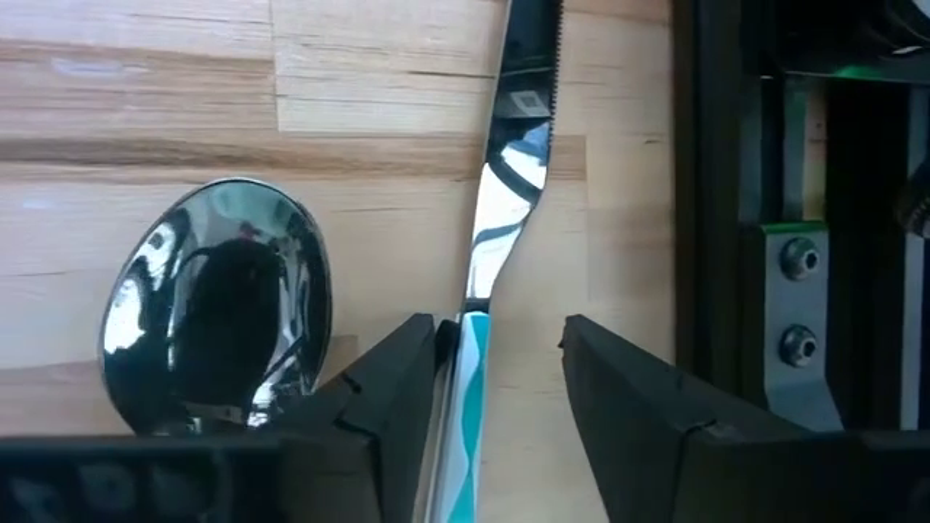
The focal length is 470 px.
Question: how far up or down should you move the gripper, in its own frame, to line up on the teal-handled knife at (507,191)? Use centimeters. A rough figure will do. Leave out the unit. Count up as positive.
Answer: 3

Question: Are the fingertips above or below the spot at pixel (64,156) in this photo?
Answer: below

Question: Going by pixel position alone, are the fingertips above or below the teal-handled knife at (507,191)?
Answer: below

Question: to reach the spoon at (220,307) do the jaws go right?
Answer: no

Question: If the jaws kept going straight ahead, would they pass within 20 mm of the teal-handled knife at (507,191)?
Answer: no

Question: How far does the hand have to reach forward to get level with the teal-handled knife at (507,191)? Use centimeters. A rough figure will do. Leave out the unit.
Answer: 1

